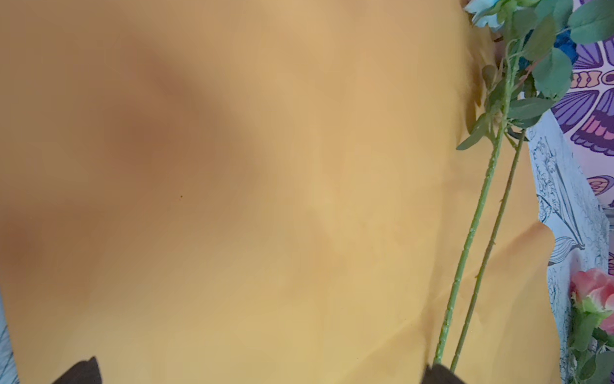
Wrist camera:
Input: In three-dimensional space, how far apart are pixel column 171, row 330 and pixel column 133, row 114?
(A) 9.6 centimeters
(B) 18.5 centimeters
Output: A
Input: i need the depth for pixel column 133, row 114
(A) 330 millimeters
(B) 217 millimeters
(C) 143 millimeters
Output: C
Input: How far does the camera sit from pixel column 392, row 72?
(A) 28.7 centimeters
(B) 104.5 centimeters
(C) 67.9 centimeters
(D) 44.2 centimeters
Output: A
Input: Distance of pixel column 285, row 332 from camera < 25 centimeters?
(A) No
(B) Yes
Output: B
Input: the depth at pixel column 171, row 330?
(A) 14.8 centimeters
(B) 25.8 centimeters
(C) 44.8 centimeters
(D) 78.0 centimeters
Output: A
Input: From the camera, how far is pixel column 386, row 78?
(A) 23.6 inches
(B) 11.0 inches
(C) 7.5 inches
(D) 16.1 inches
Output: B
